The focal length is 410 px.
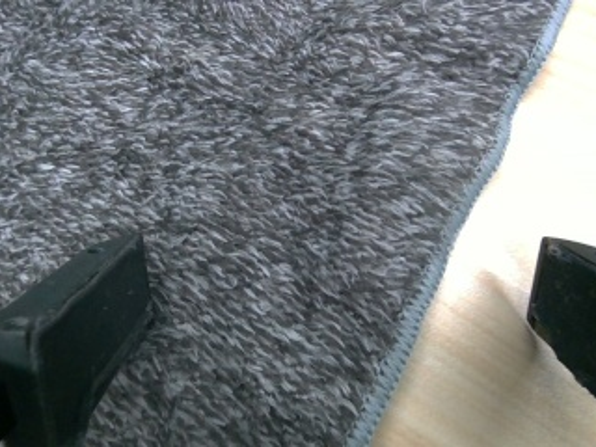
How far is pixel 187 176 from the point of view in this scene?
0.10 metres

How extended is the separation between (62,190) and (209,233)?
0.125 ft

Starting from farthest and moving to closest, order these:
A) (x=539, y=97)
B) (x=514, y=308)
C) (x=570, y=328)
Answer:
1. (x=539, y=97)
2. (x=514, y=308)
3. (x=570, y=328)

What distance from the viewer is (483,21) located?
0.11 metres

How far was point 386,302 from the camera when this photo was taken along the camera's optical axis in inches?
3.28

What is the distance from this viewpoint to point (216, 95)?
10.4cm

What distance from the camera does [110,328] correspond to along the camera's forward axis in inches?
2.77

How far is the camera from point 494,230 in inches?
4.18

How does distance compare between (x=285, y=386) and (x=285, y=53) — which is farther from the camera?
(x=285, y=53)

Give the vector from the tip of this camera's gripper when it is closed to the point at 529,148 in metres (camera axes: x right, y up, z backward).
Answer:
(0.056, 0.028, -0.002)

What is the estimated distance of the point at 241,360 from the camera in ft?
0.27

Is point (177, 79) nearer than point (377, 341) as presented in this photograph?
No

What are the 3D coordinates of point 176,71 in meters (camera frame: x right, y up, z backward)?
(-0.033, 0.041, -0.108)

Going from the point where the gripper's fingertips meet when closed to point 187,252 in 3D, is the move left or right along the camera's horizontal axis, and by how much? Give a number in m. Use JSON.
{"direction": "left", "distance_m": 0.034}

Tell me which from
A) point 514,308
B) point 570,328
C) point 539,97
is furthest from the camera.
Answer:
point 539,97

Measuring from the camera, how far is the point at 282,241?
9.0 cm

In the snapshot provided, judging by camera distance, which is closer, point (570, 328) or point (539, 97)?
point (570, 328)

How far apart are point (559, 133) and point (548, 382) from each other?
0.227 ft

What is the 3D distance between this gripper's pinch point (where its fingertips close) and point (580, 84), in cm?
9.1

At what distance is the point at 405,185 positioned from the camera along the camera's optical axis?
0.301ft

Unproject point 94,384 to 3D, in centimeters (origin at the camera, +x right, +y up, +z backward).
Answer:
(-3.3, -2.6, -6.6)

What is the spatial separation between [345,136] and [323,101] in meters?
0.01

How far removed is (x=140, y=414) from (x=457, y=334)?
7.2 centimetres

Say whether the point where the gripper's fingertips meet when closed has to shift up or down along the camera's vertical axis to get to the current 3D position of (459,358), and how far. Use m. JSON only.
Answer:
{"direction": "down", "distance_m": 0.026}

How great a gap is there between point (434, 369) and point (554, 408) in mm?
28

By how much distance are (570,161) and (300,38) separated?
0.273 ft

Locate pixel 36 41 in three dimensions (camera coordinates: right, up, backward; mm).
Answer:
(-76, 53, -117)
